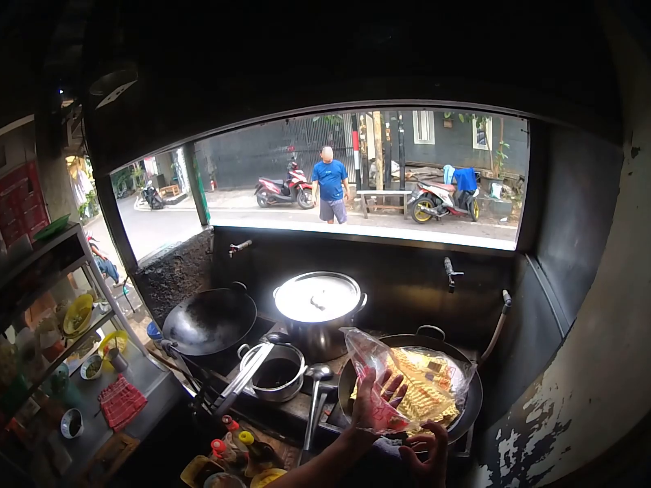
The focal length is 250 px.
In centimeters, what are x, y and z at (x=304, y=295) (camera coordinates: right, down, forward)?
(-7.9, 19.7, 93.6)

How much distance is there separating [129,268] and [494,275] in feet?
5.144

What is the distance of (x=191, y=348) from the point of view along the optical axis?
0.900 metres

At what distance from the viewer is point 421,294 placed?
912mm

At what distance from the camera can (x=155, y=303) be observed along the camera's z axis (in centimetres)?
100.5

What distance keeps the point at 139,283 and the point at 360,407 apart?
3.625 feet

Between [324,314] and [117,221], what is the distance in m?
1.025

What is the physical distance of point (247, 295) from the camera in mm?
1151

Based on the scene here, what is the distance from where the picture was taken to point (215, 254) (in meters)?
1.309

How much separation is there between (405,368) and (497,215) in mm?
4308

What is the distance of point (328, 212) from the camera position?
3791 mm

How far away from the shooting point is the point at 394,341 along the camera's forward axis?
0.860 m

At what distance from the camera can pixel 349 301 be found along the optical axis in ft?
2.945

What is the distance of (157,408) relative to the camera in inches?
26.76

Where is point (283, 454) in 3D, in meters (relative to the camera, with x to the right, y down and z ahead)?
(-0.129, 0.667, 0.575)

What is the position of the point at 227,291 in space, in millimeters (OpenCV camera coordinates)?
(-484, 232, 1157)

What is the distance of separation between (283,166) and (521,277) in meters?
7.231
